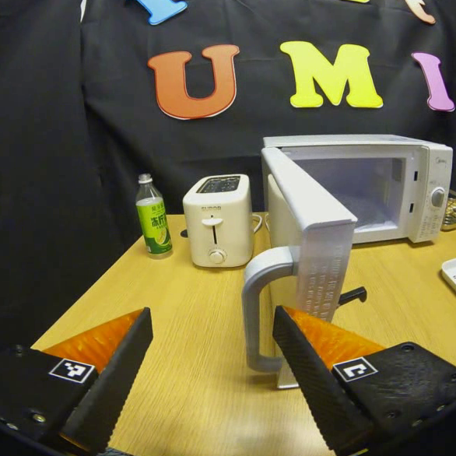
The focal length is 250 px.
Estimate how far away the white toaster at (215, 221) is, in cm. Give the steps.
Physical size ≈ 11.8 cm
Edges: (186, 224), (251, 218)
Size in pixels = √((251 − 186)² + (224 − 218)²) = 65 px
Distance = focal length × physical size / size in pixels = 250 × 11.8 / 65 = 45.4 cm
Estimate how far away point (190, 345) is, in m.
0.28
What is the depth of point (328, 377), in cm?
6.5
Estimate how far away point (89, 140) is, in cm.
73.9
